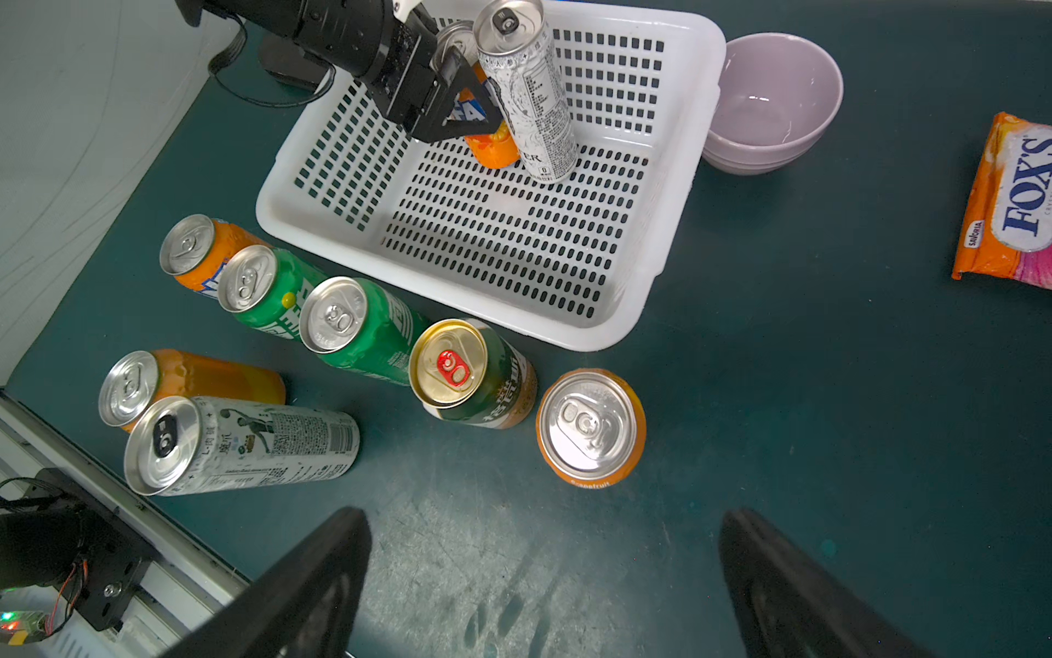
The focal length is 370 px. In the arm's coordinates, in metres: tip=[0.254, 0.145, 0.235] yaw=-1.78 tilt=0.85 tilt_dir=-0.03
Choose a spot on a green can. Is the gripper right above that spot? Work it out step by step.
Green can: pixel (359, 327)
Going straight down, the gripper lands at: (593, 494)
Gap right in the picture ≈ -0.152 m
Gap up in the picture ≈ 0.103 m
Picture right, in the arm's axes = (cos(yaw), sin(yaw)) = (cos(-1.78), sin(-1.78)) = (-0.208, -0.978)
Picture up, in the arm's axes = (-sin(yaw), cos(yaw)) = (0.978, -0.208)
Move = gap right × picture right + gap up × picture up = -0.152 × (-0.208, -0.978) + 0.103 × (0.978, -0.208) = (0.132, 0.127) m
Goal = tip + move = (0.254, 0.145) + (0.132, 0.127) = (0.386, 0.272) m
Length of the move = √(0.132² + 0.127²) = 0.183 m
Lined up (within 0.02 m)? 0.183 ≥ 0.02, so no
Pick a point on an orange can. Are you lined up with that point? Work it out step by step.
Orange can: pixel (203, 240)
Going straight down, the gripper lands at: (593, 494)
Gap right in the picture ≈ -0.320 m
Gap up in the picture ≈ 0.187 m
Picture right, in the arm's axes = (cos(yaw), sin(yaw)) = (cos(-1.78), sin(-1.78)) = (-0.208, -0.978)
Picture up, in the arm's axes = (-sin(yaw), cos(yaw)) = (0.978, -0.208)
Move = gap right × picture right + gap up × picture up = -0.320 × (-0.208, -0.978) + 0.187 × (0.978, -0.208) = (0.249, 0.274) m
Goal = tip + move = (0.254, 0.145) + (0.249, 0.274) = (0.503, 0.419) m
Length of the move = √(0.249² + 0.274²) = 0.370 m
Lined up (within 0.02 m)? 0.370 ≥ 0.02, so no
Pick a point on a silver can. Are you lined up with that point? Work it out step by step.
Silver can: pixel (203, 444)
Going straight down, the gripper lands at: (593, 494)
Gap right in the picture ≈ -0.228 m
Gap up in the picture ≈ 0.027 m
Picture right, in the arm's axes = (cos(yaw), sin(yaw)) = (cos(-1.78), sin(-1.78)) = (-0.208, -0.978)
Picture up, in the arm's axes = (-sin(yaw), cos(yaw)) = (0.978, -0.208)
Move = gap right × picture right + gap up × picture up = -0.228 × (-0.208, -0.978) + 0.027 × (0.978, -0.208) = (0.074, 0.217) m
Goal = tip + move = (0.254, 0.145) + (0.074, 0.217) = (0.328, 0.362) m
Length of the move = √(0.074² + 0.217²) = 0.229 m
Lined up (within 0.02 m)? 0.229 ≥ 0.02, so no
